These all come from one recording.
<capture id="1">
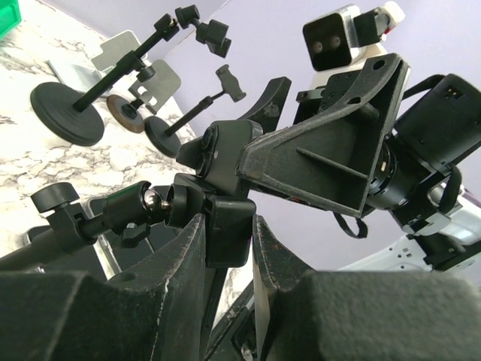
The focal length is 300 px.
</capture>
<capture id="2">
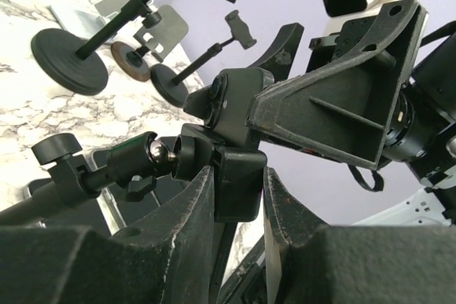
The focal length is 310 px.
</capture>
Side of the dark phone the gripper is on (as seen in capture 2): right
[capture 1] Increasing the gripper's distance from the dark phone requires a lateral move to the right.
